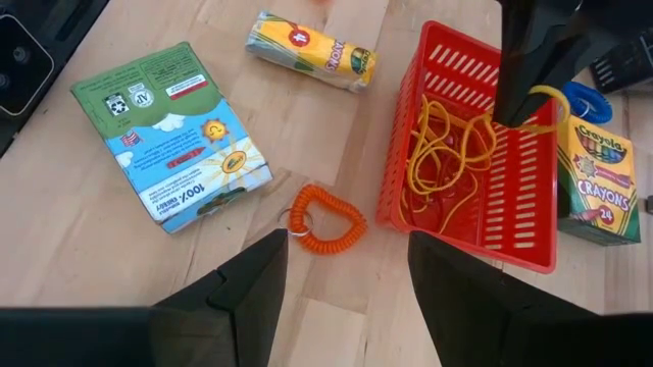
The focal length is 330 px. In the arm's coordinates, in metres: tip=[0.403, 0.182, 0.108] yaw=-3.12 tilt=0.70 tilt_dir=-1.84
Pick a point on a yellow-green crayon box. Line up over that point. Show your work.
Yellow-green crayon box: pixel (597, 192)
Where the gripper would land: (296, 265)
Gap right in the picture ≈ 0.244 m
Gap up in the picture ≈ 0.061 m
Picture right, in the arm's axes = (cos(yaw), sin(yaw)) = (cos(-3.12), sin(-3.12)) = (-1.000, -0.022)
Picture up, in the arm's axes = (-sin(yaw), cos(yaw)) = (0.022, -1.000)
Move = gap right · picture right + gap up · picture up = 0.244 · (-1.000, -0.022) + 0.061 · (0.022, -1.000) = (-0.243, -0.066) m
Goal = tip + move = (0.403, 0.182) + (-0.243, -0.066) = (0.160, 0.116) m
Distance to move = √((-0.243)² + (-0.066)²) = 0.252 m
Lined up already (within 0.02 m)? 0.252 ≥ 0.02, so no
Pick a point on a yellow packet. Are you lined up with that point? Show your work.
Yellow packet: pixel (291, 45)
Where the gripper would land: (296, 265)
Gap right in the picture ≈ -0.013 m
Gap up in the picture ≈ 0.150 m
Picture right, in the arm's axes = (cos(yaw), sin(yaw)) = (cos(-3.12), sin(-3.12)) = (-1.000, -0.022)
Picture up, in the arm's axes = (-sin(yaw), cos(yaw)) = (0.022, -1.000)
Move = gap right · picture right + gap up · picture up = -0.013 · (-1.000, -0.022) + 0.150 · (0.022, -1.000) = (0.016, -0.150) m
Goal = tip + move = (0.403, 0.182) + (0.016, -0.150) = (0.419, 0.032) m
Distance to move = √(0.016² + (-0.150)²) = 0.151 m
Lined up (within 0.02 m)? 0.151 ≥ 0.02, so no
